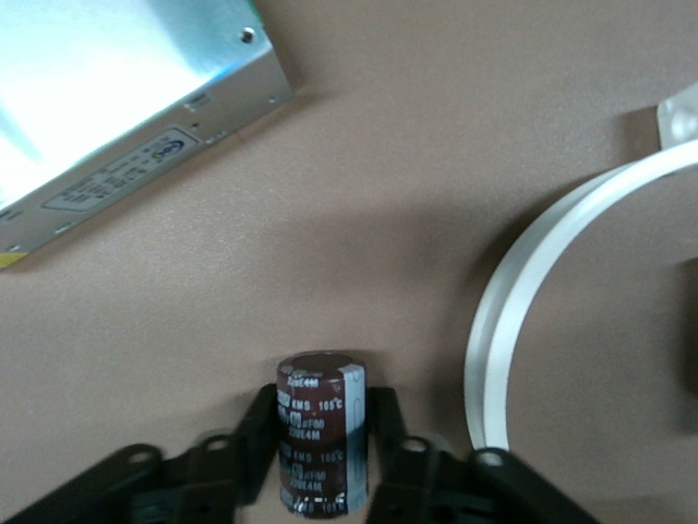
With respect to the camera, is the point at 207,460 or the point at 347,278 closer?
the point at 207,460

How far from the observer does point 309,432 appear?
0.131m

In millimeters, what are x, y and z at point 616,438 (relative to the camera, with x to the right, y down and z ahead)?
(99, 65, 158)

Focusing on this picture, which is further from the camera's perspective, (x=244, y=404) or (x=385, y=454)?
(x=244, y=404)

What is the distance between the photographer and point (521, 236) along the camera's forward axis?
0.150m

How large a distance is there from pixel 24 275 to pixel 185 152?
0.078m

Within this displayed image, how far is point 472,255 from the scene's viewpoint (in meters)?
0.154

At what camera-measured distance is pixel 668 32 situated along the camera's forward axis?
148 mm

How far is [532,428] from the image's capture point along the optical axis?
0.517 ft

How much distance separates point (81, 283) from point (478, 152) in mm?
153

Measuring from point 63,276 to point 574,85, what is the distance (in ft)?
0.651

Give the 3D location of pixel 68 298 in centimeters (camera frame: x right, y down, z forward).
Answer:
(-10.6, 1.2, 15.6)

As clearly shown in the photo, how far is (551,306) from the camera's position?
0.154 metres

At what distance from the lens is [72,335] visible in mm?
157

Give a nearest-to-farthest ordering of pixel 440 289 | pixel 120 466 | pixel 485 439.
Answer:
pixel 120 466 → pixel 485 439 → pixel 440 289

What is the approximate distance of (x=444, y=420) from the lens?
15.8cm

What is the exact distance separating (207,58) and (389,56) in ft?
0.219
